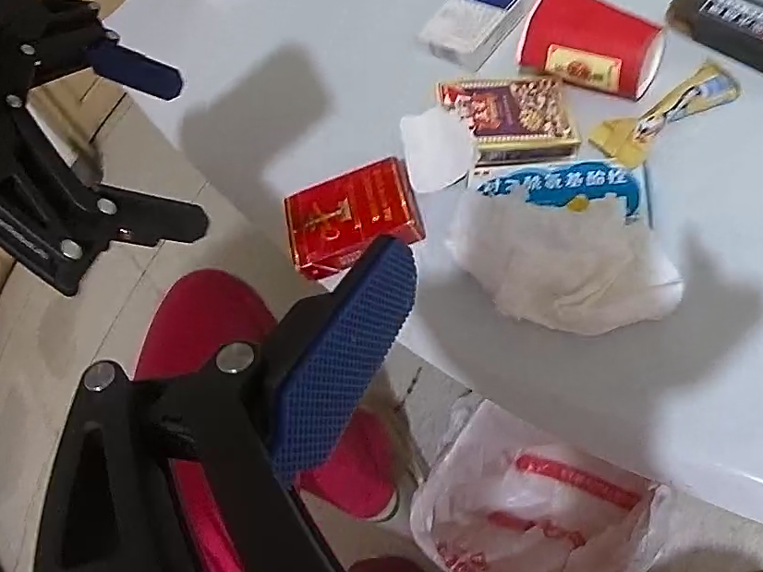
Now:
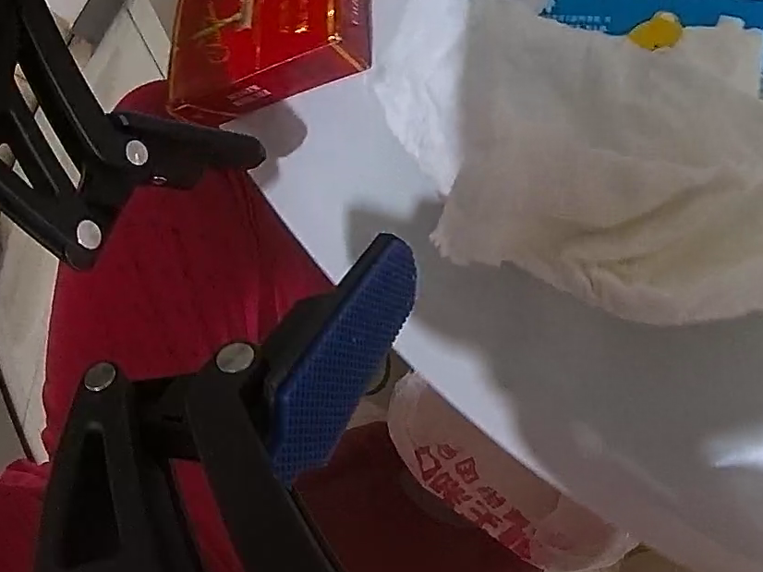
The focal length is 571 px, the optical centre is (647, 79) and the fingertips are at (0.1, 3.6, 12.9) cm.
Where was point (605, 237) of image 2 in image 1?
[570, 288]
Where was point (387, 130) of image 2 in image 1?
[456, 264]
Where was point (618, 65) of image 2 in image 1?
[563, 220]
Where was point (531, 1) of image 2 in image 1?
[520, 196]
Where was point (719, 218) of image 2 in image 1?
[616, 279]
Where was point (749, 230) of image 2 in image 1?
[630, 282]
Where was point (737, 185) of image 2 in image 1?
[621, 259]
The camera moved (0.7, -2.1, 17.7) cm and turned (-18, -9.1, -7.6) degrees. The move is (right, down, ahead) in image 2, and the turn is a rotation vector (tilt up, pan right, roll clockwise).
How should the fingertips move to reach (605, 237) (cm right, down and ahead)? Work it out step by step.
In image 1: (570, 288)
Lens distortion: too large to triangulate
Depth by eye: about 12.3 cm
Right of the camera = (x - centre x) * depth / focal length = (605 - 647) * 12.3 / 571 = -0.9 cm
Down from the camera = (y - centre y) * depth / focal length = (237 - 79) * 12.3 / 571 = 3.4 cm
Offset = (right, down, depth) - fingertips = (-0.9, 3.4, 12.3) - (0.1, 3.6, 12.9) = (-1.0, -0.2, -0.6) cm
Between the fingers? yes
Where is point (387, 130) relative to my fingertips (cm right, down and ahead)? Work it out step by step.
In image 1: (456, 264)
Lens distortion: too large to triangulate
Depth by eye: about 17.4 cm
Right of the camera: about -8.6 cm
Down from the camera: about 1.7 cm
Offset = (right, down, depth) - fingertips = (-8.6, 1.7, 17.4) - (0.1, 3.6, 12.9) = (-8.7, -1.9, 4.5) cm
Between the fingers? no
